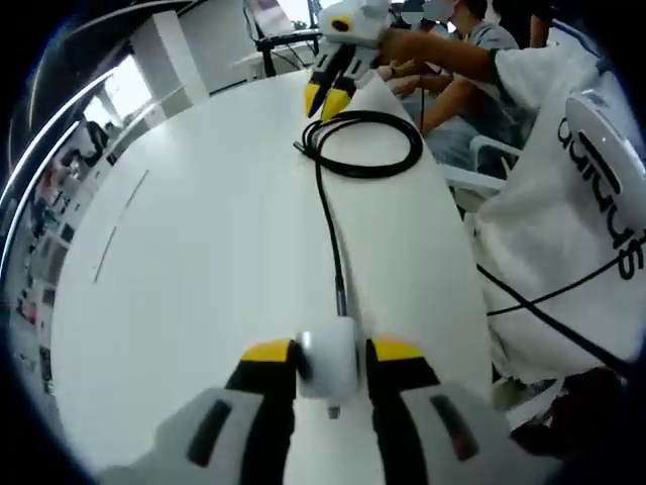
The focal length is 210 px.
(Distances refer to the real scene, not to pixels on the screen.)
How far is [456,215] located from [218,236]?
0.246 meters

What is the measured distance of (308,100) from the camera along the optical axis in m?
0.233

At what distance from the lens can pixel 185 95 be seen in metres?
2.627

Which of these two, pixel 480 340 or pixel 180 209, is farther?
pixel 180 209

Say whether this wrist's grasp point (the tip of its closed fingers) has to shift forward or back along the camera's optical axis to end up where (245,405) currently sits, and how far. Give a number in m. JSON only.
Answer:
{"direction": "back", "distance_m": 0.075}

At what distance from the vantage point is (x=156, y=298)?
0.592ft

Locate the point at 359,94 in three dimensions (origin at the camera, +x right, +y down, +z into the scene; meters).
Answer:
(0.064, -0.296, 0.351)

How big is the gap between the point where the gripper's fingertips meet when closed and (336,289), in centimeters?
3.0

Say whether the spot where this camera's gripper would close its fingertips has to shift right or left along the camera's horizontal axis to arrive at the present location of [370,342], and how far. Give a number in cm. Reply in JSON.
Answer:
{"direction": "right", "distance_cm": 2.5}

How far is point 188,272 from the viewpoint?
0.192 meters

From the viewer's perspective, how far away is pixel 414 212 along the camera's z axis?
0.616 ft

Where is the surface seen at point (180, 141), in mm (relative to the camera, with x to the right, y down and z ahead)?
(-374, -253, 398)

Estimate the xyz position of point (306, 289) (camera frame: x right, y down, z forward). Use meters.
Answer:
(-0.017, 0.038, 0.166)

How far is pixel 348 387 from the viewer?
0.091 m

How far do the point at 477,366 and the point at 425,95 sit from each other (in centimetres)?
105.7

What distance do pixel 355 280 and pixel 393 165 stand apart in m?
0.134

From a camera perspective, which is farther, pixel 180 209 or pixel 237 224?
pixel 180 209

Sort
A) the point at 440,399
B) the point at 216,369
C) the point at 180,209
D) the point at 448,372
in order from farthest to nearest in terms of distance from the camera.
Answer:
1. the point at 180,209
2. the point at 216,369
3. the point at 448,372
4. the point at 440,399

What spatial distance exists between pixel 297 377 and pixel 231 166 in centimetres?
28.4

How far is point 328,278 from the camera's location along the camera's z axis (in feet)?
0.551

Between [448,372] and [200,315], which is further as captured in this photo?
[200,315]

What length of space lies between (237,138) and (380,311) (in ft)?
1.150

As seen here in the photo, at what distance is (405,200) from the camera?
196 mm

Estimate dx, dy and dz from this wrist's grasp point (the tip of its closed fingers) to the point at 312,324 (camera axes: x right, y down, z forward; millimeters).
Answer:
(-9, 11, 26)

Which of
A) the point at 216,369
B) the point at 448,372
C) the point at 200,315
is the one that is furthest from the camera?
the point at 200,315

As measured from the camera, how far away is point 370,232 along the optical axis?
0.602 ft

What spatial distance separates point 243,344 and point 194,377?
0.219ft
